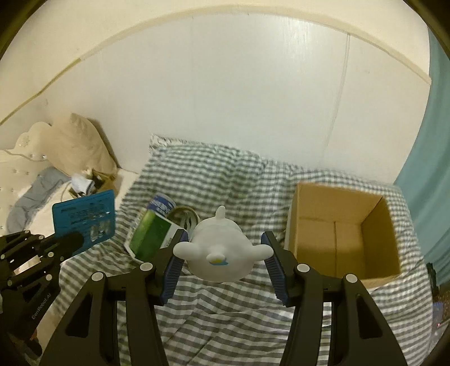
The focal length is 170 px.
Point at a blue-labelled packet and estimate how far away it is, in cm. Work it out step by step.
Position in the image: (161, 203)
Opposite edges: (152, 198), (169, 212)
Size in the image = √((169 − 152)² + (212 − 198)²) = 22 px
True size ≈ 4.9 cm
Depth = focal length × true size / size in the image = 170 × 4.9 / 22 = 37.9 cm
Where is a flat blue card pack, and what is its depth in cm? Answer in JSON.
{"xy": [84, 220], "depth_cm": 11.5}
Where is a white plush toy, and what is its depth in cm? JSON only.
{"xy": [219, 250], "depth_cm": 8.9}
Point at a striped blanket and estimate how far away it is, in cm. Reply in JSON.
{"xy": [225, 315], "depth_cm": 21.8}
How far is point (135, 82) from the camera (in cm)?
43.8
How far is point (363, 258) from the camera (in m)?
0.274
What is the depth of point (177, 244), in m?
0.087
